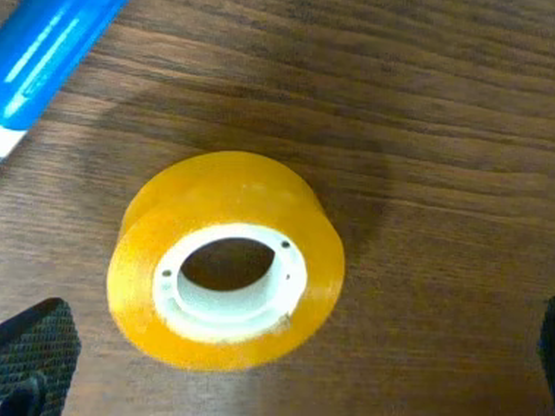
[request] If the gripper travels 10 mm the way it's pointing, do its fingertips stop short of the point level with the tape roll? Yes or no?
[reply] yes
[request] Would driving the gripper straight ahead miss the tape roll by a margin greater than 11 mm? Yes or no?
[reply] yes
